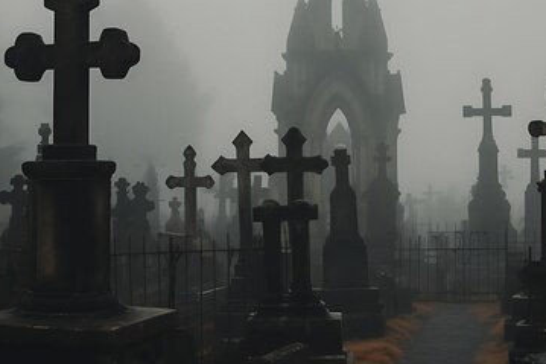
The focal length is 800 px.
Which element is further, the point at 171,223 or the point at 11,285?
the point at 171,223

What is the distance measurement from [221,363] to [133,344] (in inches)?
212

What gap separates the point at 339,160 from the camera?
53.8ft

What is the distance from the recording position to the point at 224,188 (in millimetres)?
38666

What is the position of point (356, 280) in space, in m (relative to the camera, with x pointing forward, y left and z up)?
(15.94, -1.67, -1.97)

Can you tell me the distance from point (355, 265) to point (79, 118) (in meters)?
10.7

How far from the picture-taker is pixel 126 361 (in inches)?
217

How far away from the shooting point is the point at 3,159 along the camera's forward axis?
49910 millimetres

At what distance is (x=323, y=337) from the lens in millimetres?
10831

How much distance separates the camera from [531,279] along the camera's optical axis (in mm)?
9311

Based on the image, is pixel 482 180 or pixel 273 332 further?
pixel 482 180

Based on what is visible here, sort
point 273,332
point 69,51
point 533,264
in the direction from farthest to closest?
point 273,332 > point 533,264 > point 69,51

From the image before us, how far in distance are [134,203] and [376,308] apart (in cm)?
1135

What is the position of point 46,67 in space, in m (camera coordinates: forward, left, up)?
(6.13, 1.67, 0.85)

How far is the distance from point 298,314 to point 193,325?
470 centimetres

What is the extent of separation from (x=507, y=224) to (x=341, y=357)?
16950 millimetres

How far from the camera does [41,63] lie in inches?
239

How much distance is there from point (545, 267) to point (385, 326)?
6387 millimetres

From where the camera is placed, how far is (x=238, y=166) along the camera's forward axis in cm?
1543

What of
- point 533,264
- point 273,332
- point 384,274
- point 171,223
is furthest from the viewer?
point 171,223

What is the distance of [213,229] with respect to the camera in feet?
140

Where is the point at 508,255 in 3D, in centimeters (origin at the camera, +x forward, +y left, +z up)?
(1980, -592, -184)

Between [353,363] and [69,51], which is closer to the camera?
[69,51]
